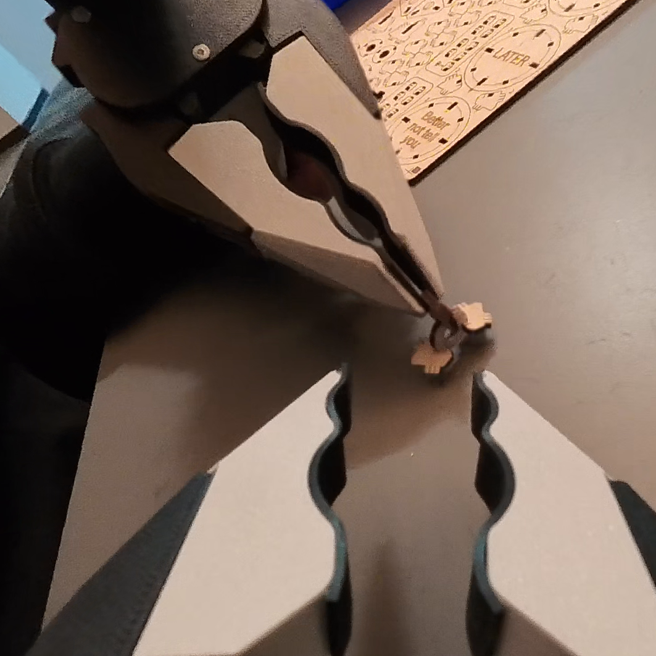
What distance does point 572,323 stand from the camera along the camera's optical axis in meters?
0.18

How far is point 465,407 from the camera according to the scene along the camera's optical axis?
0.588 ft

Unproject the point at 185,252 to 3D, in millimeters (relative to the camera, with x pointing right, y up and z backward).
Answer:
(-85, 42, -350)

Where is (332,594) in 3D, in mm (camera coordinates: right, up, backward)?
(1, -38, -66)

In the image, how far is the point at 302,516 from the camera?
0.08 metres

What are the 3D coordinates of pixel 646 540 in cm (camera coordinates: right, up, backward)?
(5.0, -3.4, -6.7)

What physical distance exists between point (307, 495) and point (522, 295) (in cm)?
14.4

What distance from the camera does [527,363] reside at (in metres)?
0.18

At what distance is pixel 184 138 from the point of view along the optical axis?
0.642 ft

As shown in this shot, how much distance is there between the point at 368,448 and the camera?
0.631ft

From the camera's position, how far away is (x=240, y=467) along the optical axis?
96 millimetres

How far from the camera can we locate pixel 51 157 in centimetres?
33.1

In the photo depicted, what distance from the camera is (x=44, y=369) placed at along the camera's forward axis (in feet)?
1.25
